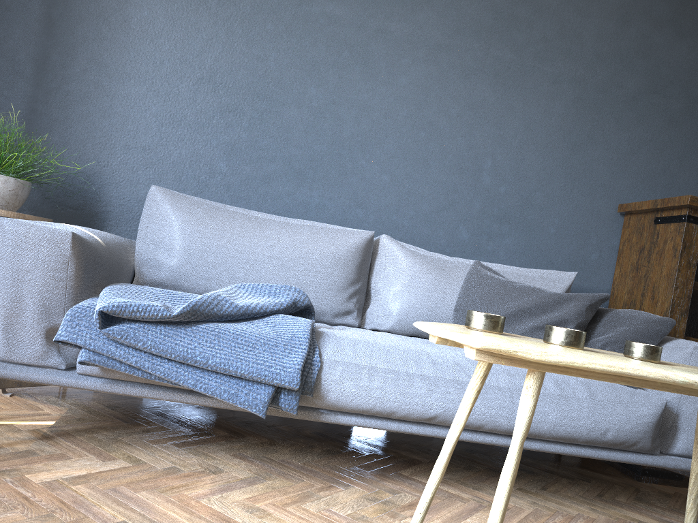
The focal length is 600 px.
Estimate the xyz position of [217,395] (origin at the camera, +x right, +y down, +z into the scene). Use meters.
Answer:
(-0.33, 0.31, 1.50)

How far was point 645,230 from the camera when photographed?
2687 millimetres

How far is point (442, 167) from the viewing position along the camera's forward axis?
8.83 feet

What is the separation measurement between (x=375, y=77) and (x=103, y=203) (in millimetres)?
1253

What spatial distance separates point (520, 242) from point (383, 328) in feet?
2.92

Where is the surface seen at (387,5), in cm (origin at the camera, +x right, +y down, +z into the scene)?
(17, -115, 262)

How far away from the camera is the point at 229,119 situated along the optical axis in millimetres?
2508

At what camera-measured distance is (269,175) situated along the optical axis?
8.35ft

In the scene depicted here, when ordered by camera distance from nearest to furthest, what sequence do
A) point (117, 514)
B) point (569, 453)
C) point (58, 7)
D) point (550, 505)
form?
point (117, 514), point (569, 453), point (550, 505), point (58, 7)

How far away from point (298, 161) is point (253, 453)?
1.24m

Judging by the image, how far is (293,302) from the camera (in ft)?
6.12

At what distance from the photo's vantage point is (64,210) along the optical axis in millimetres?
2393

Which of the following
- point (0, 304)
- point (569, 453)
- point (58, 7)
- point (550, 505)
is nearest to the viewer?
point (0, 304)

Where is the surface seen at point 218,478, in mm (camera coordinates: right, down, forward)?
(-352, 560, 1631)

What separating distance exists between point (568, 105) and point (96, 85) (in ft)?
6.77

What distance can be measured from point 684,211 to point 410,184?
3.70 ft

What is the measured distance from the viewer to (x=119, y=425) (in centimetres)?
193

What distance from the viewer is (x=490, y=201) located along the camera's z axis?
2.74 metres

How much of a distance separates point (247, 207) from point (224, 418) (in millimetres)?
865

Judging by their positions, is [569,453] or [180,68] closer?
[569,453]

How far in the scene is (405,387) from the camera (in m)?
1.69

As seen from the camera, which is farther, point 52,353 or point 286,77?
point 286,77

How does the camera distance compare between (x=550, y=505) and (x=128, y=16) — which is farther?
(x=128, y=16)
